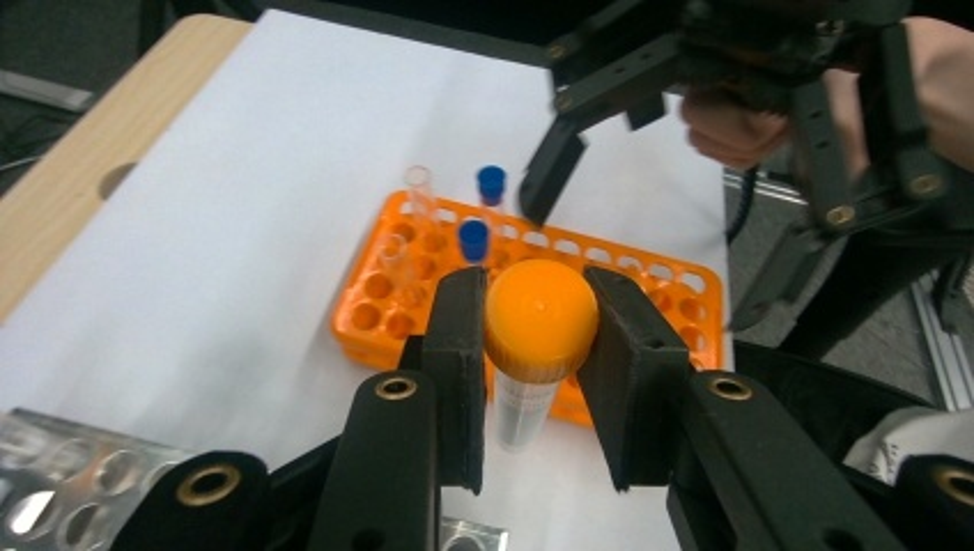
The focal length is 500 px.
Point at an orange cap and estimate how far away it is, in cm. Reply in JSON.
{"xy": [543, 308], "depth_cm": 8.9}
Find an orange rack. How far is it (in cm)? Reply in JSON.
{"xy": [377, 317], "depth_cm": 31.4}
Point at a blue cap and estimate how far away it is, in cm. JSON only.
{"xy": [492, 177], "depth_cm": 27.3}
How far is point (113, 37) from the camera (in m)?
1.485
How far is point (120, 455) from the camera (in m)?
0.231
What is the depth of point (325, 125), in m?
0.457
